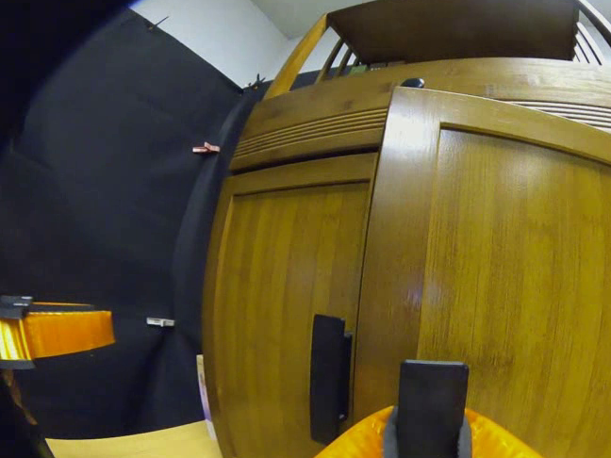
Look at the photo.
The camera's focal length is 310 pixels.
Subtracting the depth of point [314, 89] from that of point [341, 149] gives -7.6 cm.
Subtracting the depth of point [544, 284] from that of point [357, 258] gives 13.2 cm.
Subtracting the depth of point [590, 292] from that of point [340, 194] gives 17.9 cm.
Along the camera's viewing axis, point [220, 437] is 36.7 cm out.
